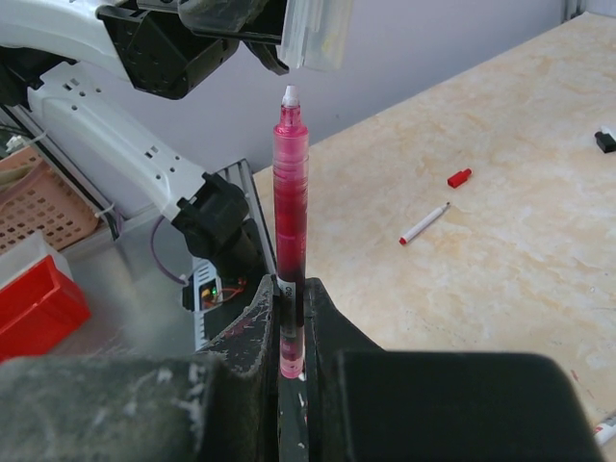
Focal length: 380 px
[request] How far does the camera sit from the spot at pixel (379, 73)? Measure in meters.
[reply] I'd say 0.745 m.
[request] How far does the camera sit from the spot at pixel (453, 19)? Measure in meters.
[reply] I'd say 0.717 m.
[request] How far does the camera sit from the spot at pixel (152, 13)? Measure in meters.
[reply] I'd say 0.227 m.
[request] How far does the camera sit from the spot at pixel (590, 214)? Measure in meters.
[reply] I'd say 0.414 m.
